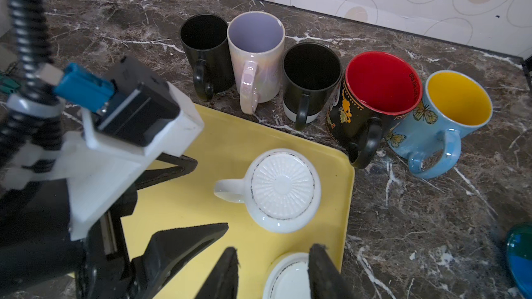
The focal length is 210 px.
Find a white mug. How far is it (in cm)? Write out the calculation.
Location: (256, 32)
Edge pixels: (233, 66), (281, 57)
Span in the image = √((281 − 233)² + (66 − 57)²) = 49 px
Real span ≈ 7.7 cm
Distance from the camera = focal length × real span / span in the image = 210 × 7.7 / 49 = 33.0 cm
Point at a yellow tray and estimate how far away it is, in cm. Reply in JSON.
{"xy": [178, 203], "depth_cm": 30.9}
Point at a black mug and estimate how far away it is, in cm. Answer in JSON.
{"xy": [202, 32], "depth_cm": 36.4}
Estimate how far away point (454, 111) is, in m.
0.307
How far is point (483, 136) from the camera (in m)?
0.381
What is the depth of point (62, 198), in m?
0.124
